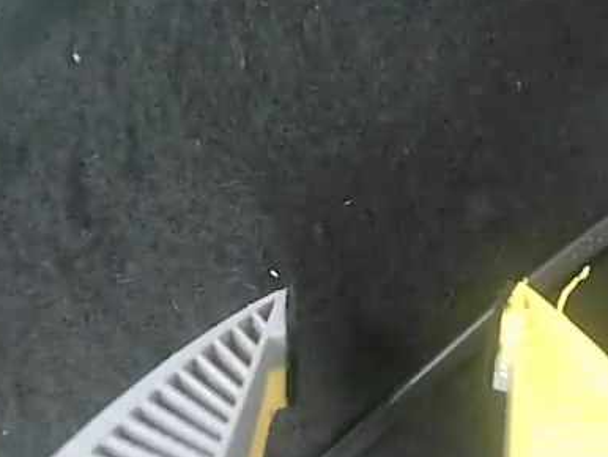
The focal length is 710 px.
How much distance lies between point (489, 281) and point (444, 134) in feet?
0.100

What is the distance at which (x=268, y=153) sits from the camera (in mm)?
141

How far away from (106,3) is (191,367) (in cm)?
8.0

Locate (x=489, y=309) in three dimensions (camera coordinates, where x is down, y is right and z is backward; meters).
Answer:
(0.016, 0.036, -0.139)

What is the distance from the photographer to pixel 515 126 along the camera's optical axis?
0.459 ft

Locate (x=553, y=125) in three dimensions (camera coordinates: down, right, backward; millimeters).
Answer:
(-21, 50, -139)

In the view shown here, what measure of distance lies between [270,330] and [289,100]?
0.174ft

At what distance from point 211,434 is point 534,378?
0.047 m

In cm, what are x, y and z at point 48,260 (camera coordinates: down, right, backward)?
(0.6, -4.9, -14.3)

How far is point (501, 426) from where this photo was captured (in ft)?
0.452

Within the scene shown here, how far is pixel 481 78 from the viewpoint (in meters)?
0.141

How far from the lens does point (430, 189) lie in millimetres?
140

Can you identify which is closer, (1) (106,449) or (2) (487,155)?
(1) (106,449)

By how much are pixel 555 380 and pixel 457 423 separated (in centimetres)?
4.1

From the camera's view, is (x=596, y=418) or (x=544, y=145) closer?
(x=596, y=418)

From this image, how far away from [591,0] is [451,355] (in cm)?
7.6

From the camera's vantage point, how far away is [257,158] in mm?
141

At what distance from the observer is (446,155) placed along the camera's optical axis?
0.141 m

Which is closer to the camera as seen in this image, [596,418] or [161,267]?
[596,418]

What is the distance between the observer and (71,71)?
5.65 inches

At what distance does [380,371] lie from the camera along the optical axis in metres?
0.140
